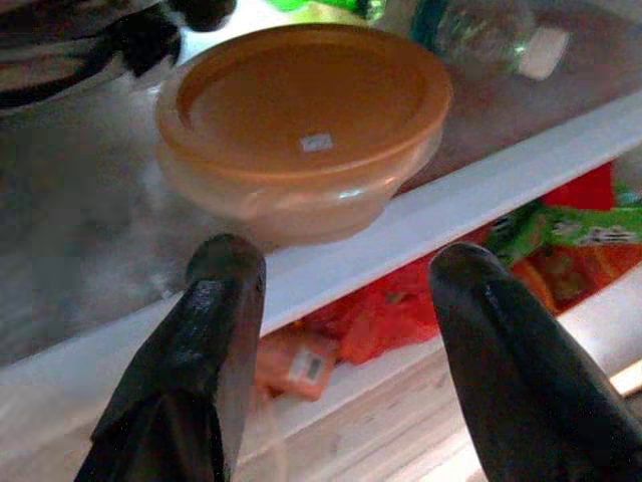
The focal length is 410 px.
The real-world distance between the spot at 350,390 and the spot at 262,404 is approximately 7.3 centimetres.
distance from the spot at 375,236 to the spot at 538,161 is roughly 10.4 centimetres
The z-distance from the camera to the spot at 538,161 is 21.4 centimetres.
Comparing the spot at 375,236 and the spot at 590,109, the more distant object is the spot at 590,109.
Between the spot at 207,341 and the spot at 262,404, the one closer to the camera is the spot at 207,341.
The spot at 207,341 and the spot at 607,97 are 28.6 centimetres apart.
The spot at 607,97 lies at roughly 24.7 centimetres from the camera.
